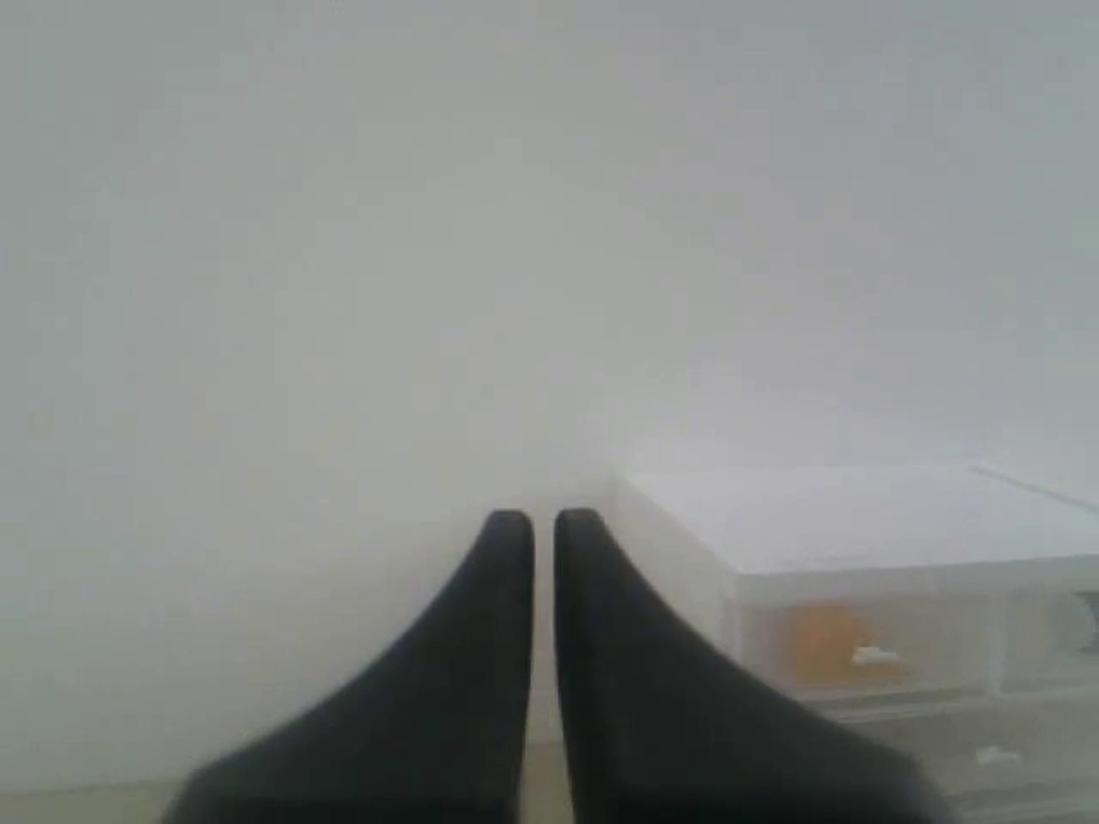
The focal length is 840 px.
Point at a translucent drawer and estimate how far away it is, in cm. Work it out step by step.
Pixel: (833, 651)
Opposite edges: (855, 600), (858, 697)
Apparent size = sqrt((858 - 855)^2 + (697 - 600)^2) = 97 px
Real size ≈ 6.2 cm
Depth = focal length * real size / apparent size = 840 * 6.2 / 97 = 53.7 cm
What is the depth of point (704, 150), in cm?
68.9
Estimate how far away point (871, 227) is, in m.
0.72
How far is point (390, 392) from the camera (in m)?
0.68
